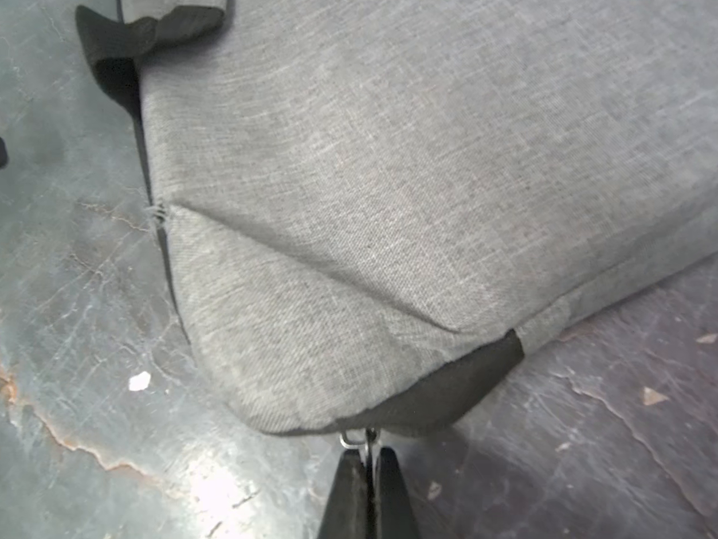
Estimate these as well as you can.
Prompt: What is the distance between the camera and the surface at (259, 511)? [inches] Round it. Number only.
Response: 5

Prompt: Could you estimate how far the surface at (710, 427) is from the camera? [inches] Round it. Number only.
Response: 4

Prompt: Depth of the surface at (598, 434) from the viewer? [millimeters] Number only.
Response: 107

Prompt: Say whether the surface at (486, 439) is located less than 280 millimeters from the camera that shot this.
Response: Yep

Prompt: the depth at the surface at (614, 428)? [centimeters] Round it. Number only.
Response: 11

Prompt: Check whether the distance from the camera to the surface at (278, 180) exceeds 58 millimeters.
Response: Yep

